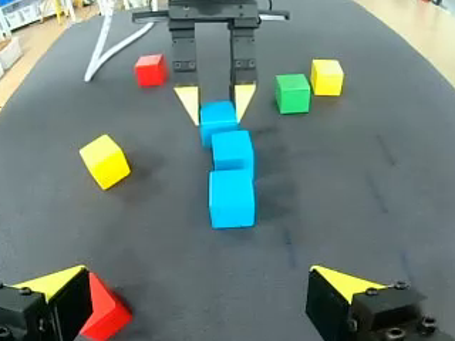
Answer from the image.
Q: To keep a tool well away from the green cube at (293, 91), on which side of the yellow cube at (104, 158) should it wait, left or right in the image?
A: Left.
Q: If a vertical line swept across the image from right to left, which would it hit last: the blue cube at (231, 186) or the yellow cube at (104, 158)?
A: The yellow cube.
Q: If the items were listed from top to bottom as they appear in the image, would the green cube at (293, 91) come after the yellow cube at (104, 158)?
A: No.
